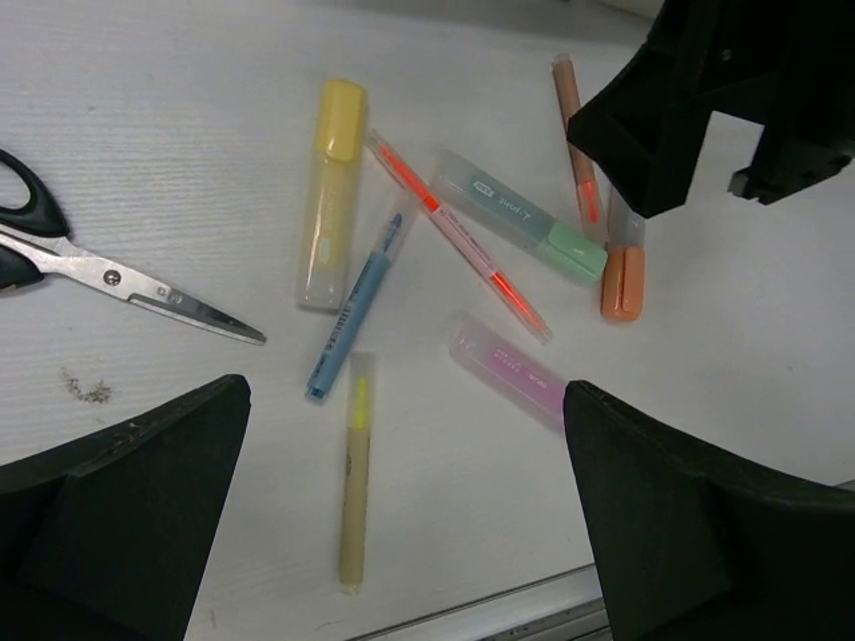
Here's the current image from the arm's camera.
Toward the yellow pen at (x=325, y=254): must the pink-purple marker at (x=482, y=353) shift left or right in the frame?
left
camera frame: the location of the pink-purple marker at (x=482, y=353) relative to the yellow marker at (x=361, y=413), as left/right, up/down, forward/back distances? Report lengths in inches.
right by 2.5, up by 1.2 and forward by 0.8
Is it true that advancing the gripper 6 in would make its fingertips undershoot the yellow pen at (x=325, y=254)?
No
